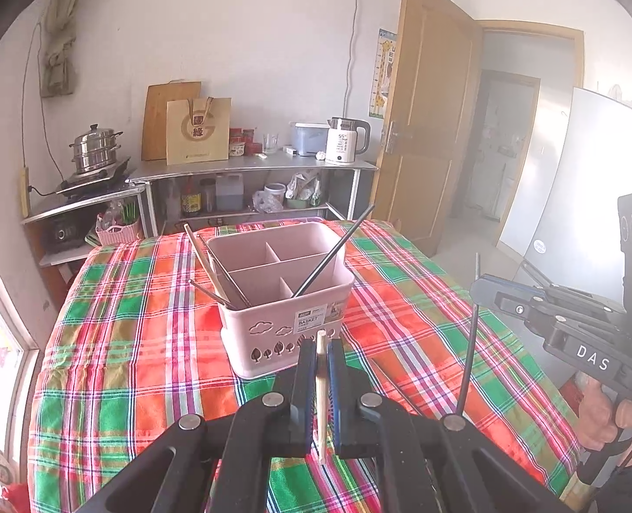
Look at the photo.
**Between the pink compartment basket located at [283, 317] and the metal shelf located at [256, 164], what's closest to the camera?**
Weighing the pink compartment basket located at [283, 317] against the metal shelf located at [256, 164] for camera distance, the nearer is the pink compartment basket.

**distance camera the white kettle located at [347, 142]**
The white kettle located at [347, 142] lies at roughly 1.21 meters from the camera.

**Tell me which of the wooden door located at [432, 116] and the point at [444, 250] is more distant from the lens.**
Depth comparison of the wooden door located at [432, 116] and the point at [444, 250]: the farther is the point at [444, 250].

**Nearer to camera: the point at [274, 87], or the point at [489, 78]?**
Between the point at [274, 87] and the point at [489, 78], the one that comes first in depth is the point at [274, 87].

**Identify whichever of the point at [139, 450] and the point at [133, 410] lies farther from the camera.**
Of the point at [139, 450] and the point at [133, 410], the one farther from the camera is the point at [133, 410].

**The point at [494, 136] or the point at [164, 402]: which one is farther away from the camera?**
Of the point at [494, 136] and the point at [164, 402], the one farther from the camera is the point at [494, 136].

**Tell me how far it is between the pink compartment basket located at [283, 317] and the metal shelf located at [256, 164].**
Measured in 3D, the distance from the pink compartment basket located at [283, 317] to the metal shelf located at [256, 164] is 1.05 meters.

